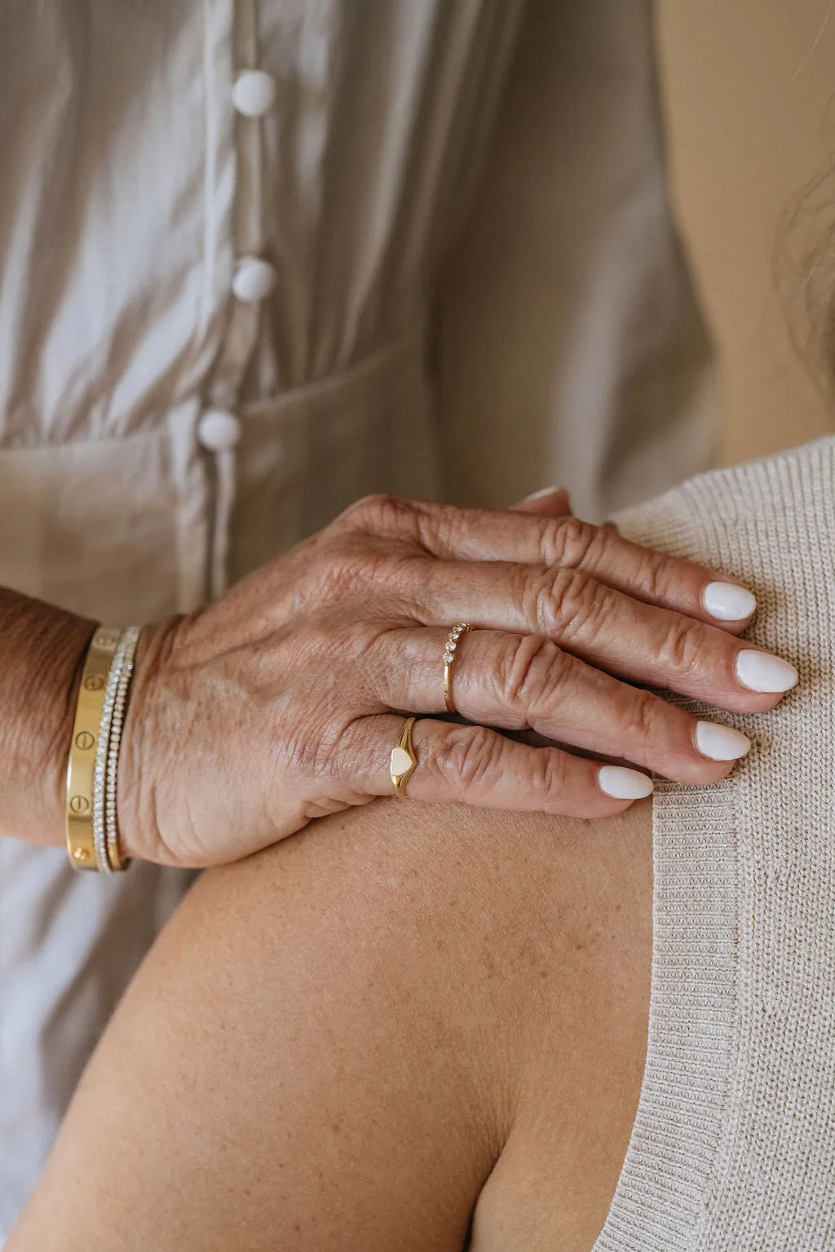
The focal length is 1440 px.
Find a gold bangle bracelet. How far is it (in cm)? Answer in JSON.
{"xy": [86, 749], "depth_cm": 37.1}
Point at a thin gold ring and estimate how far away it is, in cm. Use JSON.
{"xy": [449, 660], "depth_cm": 32.9}
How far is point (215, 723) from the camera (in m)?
0.357
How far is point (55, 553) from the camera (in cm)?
42.4
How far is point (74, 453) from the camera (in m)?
0.418
